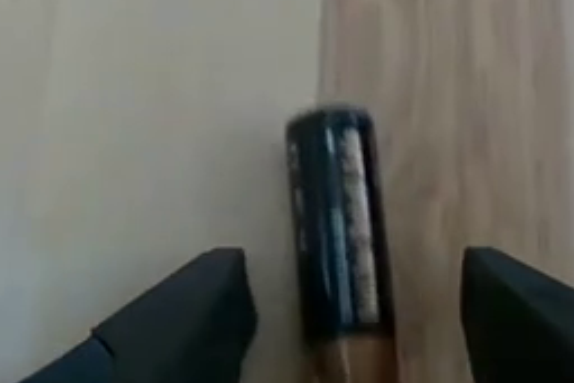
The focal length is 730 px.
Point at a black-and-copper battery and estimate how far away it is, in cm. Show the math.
Location: (344, 287)
Edge pixels: (299, 286), (388, 276)
Apparent size = √((388 - 299)² + (286 - 276)²) = 90 px
Real size ≈ 1.2 cm
Distance from the camera = focal length × real size / apparent size = 730 × 1.2 / 90 = 9.7 cm
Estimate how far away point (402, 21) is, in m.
0.119
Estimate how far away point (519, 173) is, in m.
0.118
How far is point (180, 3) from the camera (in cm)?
11.1
